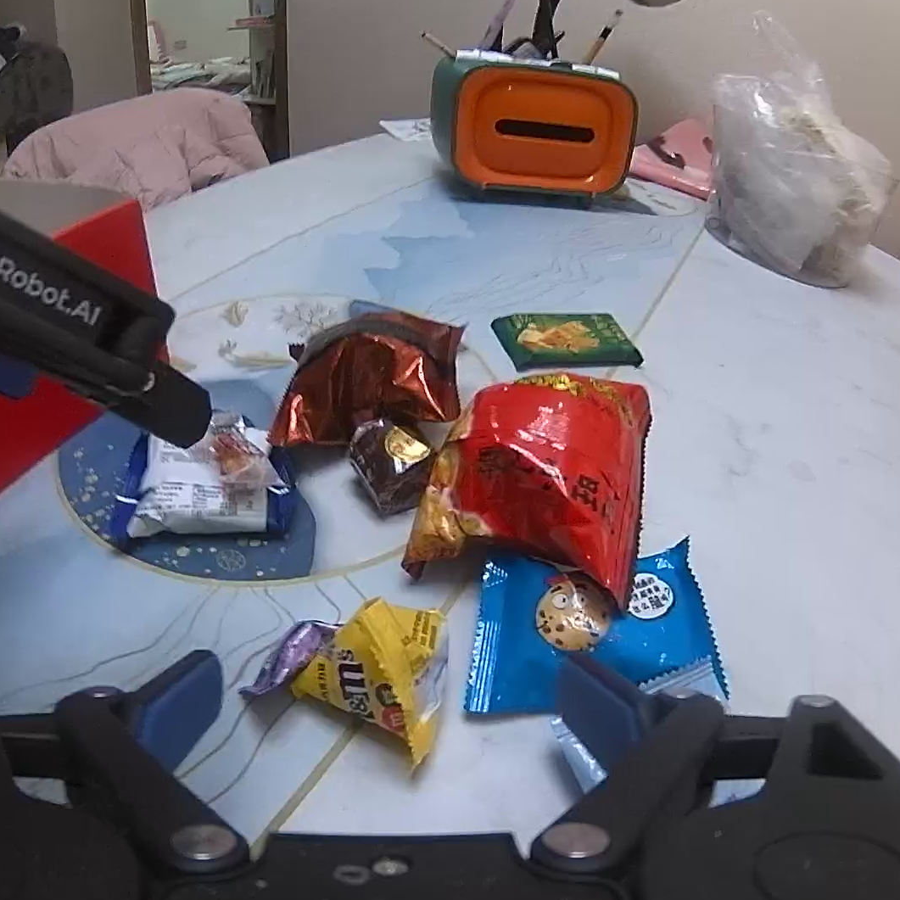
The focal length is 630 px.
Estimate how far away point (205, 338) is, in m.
0.372
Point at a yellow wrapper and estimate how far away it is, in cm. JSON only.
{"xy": [384, 663], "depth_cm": 17.4}
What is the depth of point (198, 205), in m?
0.551
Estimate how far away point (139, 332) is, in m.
0.119
